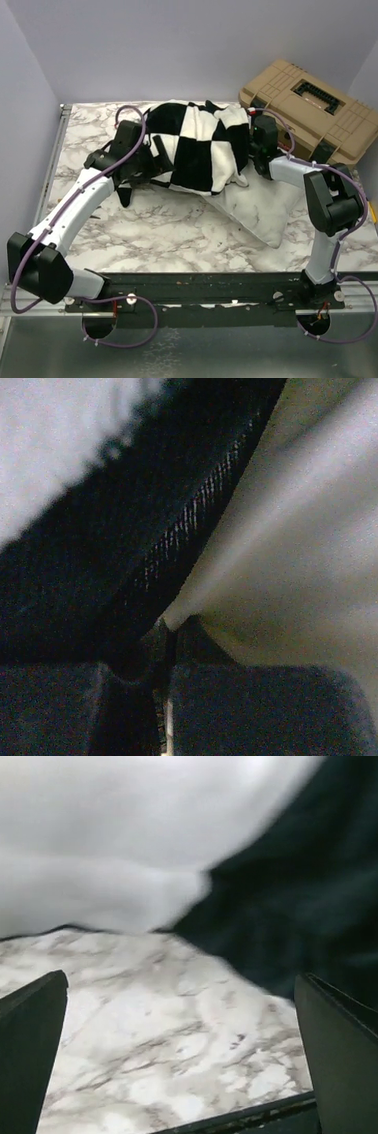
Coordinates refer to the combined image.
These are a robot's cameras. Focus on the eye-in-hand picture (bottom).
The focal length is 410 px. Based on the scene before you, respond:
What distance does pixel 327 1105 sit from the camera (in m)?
0.113

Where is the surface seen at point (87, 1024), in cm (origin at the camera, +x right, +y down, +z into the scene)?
(-8.4, 6.6, 34.2)

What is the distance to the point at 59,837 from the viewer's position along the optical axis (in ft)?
0.942

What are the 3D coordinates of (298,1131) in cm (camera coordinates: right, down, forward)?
(14.0, 23.7, 51.9)

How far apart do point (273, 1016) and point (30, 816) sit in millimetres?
306

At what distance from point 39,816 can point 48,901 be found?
60 mm

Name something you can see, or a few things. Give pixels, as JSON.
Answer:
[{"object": "checked fabric", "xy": [361, 873]}]

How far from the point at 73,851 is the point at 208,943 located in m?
0.142

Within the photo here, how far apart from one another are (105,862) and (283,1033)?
274mm

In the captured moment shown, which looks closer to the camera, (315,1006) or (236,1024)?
(315,1006)

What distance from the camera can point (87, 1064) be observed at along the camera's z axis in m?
0.353

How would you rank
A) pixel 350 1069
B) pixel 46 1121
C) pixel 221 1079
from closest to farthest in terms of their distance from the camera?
pixel 350 1069 → pixel 46 1121 → pixel 221 1079

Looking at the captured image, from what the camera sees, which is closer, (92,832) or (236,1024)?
(92,832)

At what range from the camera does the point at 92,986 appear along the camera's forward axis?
1.092ft

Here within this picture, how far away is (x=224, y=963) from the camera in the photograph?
385 mm

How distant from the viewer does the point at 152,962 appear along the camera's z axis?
351 millimetres

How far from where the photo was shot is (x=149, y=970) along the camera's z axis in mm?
353

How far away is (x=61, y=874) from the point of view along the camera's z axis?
0.295 meters
